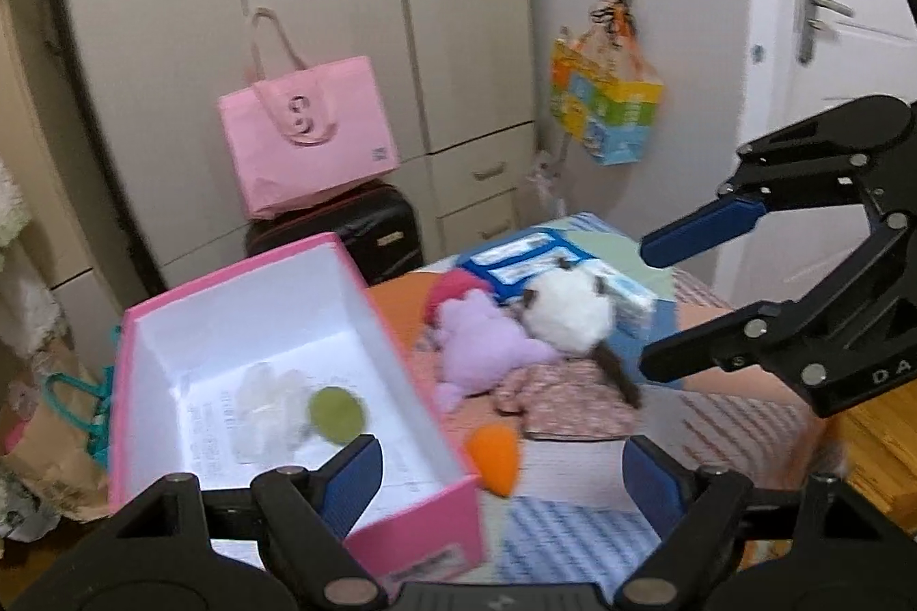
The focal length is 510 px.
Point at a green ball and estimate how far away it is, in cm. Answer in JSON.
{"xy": [337, 413], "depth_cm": 37.8}
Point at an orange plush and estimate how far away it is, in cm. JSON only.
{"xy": [493, 450], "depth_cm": 34.1}
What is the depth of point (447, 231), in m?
1.39
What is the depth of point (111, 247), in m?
1.00
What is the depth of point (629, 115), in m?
0.95
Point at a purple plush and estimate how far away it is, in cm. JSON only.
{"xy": [482, 345], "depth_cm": 41.5}
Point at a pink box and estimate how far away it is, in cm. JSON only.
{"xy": [295, 305], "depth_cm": 45.2}
